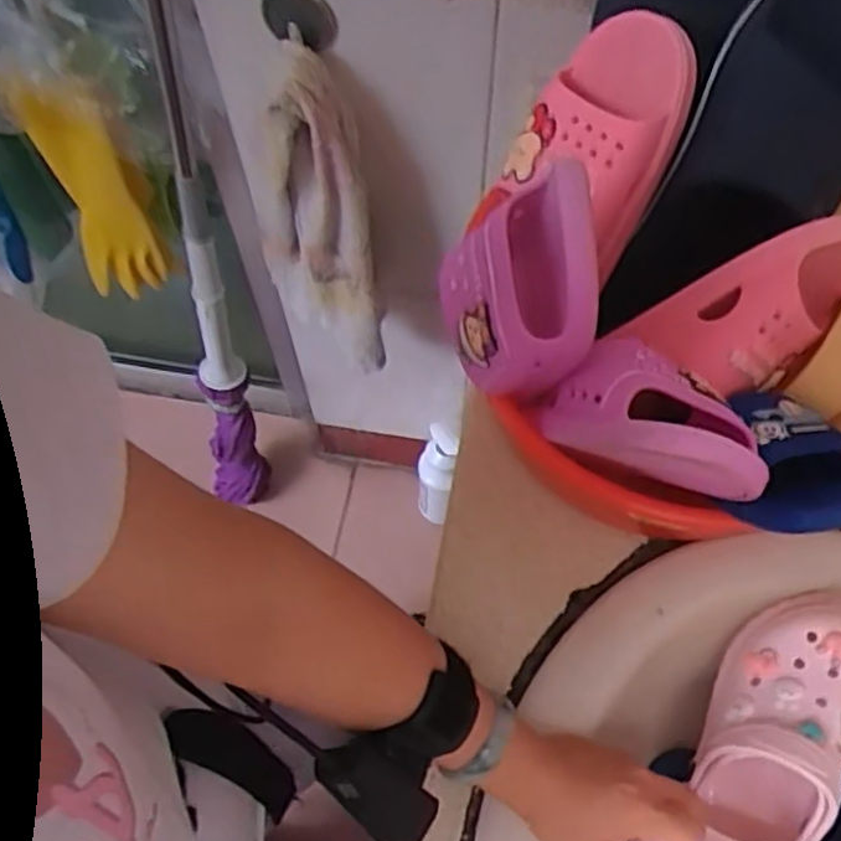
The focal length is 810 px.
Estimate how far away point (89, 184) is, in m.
0.898
